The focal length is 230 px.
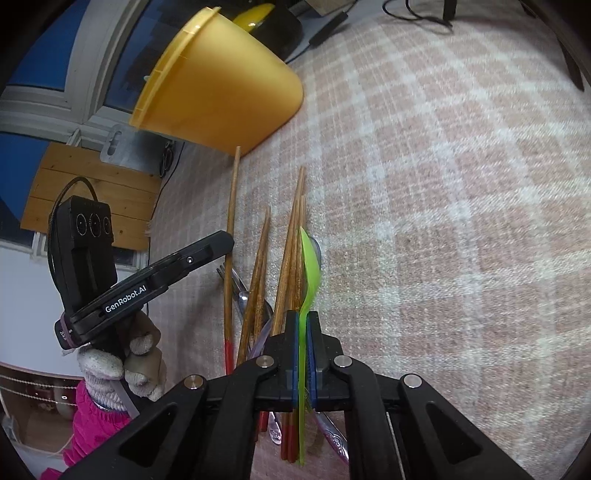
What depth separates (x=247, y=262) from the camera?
0.696 ft

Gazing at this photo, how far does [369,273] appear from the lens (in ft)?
0.432

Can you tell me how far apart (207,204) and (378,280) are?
0.845 feet

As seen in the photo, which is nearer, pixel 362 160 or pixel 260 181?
pixel 362 160

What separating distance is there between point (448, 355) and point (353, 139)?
157 mm

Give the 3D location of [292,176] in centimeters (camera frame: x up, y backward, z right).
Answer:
(7.0, -18.9, -0.5)

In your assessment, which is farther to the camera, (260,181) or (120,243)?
(120,243)

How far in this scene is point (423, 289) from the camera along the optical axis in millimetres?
109

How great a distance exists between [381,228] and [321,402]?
0.103 meters

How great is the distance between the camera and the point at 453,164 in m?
0.102

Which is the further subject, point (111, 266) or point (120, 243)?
point (120, 243)

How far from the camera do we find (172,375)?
327 mm

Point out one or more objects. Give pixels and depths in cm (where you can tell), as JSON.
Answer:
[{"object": "counter", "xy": [443, 222], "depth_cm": 10.5}, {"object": "bare wooden board", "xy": [84, 191]}, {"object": "green spoon", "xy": [309, 266]}]

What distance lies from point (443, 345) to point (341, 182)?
4.89 inches

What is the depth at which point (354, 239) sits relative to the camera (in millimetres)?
142

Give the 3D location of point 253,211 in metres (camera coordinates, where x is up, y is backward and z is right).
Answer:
(0.045, -0.218, -0.043)

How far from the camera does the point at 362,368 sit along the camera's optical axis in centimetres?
7.4

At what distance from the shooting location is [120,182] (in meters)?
0.490
